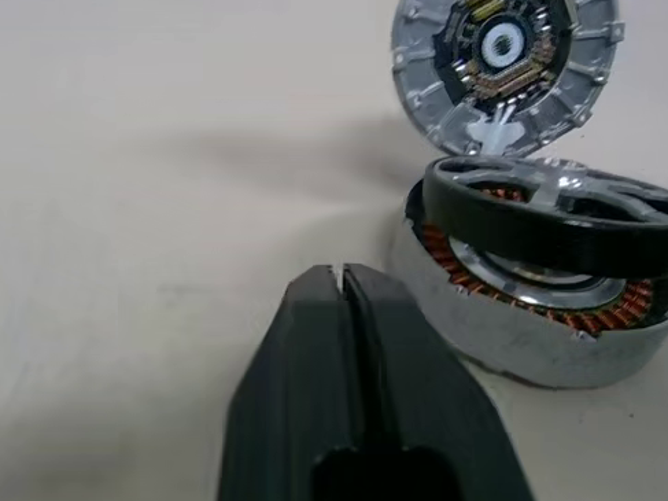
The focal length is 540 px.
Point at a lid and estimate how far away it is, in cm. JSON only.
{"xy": [508, 29], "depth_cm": 20.3}
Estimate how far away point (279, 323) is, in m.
0.076
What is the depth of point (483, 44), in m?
0.205
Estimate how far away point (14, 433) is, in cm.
13.9
